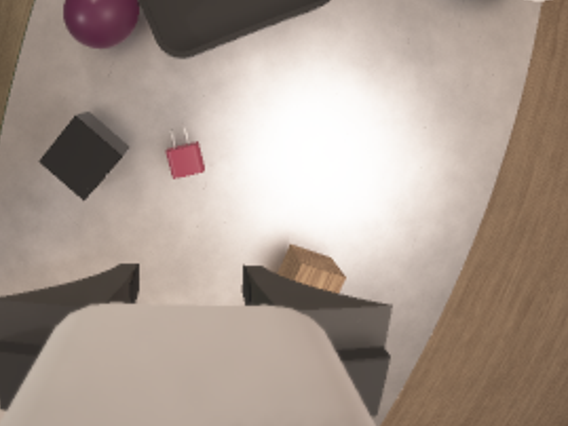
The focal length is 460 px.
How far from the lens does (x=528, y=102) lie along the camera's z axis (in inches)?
47.33

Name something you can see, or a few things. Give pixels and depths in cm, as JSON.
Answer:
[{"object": "block", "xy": [83, 155], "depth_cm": 35.7}, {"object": "ball", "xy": [100, 11], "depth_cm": 31.7}, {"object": "plug", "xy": [184, 159], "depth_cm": 40.6}]

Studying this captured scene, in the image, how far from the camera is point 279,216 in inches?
18.15

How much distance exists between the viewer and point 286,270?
0.46 meters

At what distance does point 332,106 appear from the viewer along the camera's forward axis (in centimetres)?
44.1

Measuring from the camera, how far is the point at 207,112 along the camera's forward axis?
0.42m
